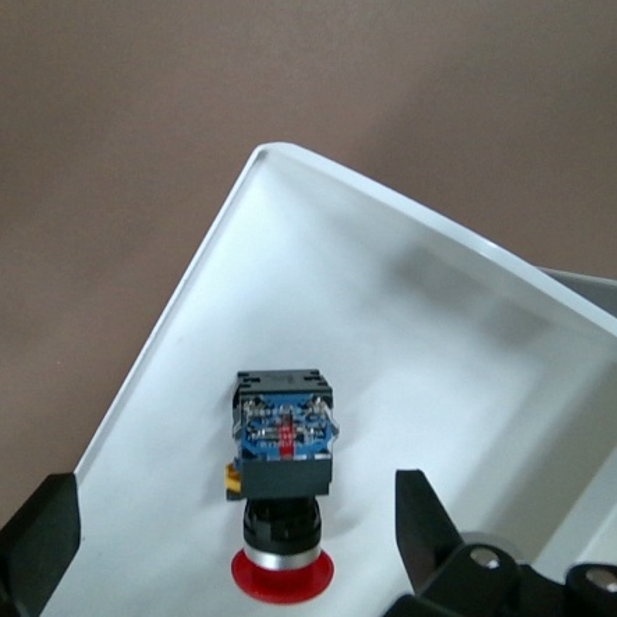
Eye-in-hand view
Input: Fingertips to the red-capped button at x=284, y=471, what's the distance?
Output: 2.4 centimetres.
